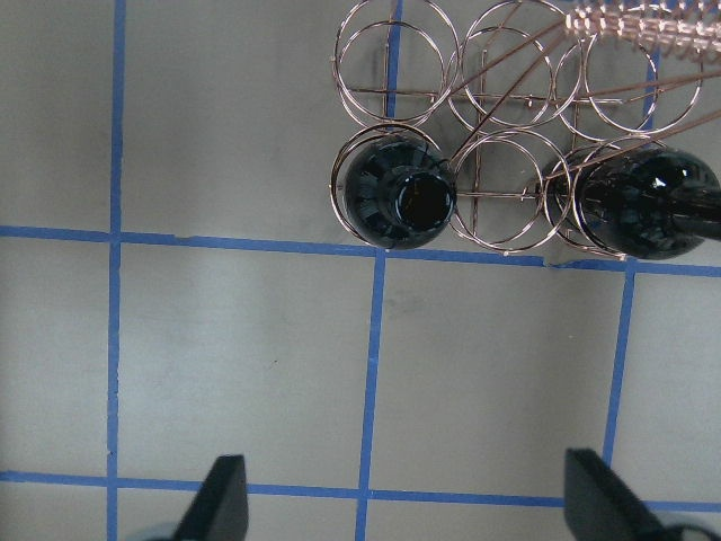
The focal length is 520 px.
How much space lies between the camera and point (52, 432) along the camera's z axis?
1.636 feet

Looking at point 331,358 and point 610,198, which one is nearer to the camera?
point 610,198

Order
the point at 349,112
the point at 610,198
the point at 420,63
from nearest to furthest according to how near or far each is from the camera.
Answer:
the point at 610,198 → the point at 349,112 → the point at 420,63

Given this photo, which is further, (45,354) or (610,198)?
(45,354)

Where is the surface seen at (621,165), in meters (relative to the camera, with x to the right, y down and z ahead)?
(0.168, -0.067, 0.343)

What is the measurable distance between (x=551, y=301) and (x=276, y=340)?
0.263 meters

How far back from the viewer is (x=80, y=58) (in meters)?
0.459

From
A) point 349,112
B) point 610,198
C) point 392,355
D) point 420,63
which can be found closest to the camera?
point 610,198

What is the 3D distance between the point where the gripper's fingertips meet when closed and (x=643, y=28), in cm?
15.5

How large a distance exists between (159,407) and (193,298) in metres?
0.112

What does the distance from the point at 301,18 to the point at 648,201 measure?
1.066ft

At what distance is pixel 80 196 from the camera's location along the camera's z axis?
1.553 ft

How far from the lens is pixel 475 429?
508 mm

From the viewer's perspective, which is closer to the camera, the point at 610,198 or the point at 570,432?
the point at 610,198

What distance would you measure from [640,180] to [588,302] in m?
0.198

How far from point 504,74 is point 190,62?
280mm

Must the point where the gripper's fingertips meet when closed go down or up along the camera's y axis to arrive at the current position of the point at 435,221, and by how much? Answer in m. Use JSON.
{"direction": "up", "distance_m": 0.080}

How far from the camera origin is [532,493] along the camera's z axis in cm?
51.6

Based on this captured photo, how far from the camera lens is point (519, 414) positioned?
507mm

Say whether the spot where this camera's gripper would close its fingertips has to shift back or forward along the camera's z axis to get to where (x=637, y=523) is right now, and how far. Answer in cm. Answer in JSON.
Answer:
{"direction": "back", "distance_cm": 5.0}

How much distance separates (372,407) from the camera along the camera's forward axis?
0.503 m

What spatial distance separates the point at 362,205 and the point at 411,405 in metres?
0.263

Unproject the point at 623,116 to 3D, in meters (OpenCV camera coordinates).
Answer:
(0.235, -0.138, 0.476)

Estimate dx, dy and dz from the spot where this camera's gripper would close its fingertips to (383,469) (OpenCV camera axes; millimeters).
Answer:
(5, 138, 350)

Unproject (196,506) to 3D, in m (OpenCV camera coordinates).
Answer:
(-0.038, 0.053, 0.116)

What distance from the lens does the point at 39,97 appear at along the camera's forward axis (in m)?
0.462

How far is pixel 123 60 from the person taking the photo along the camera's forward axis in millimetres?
460
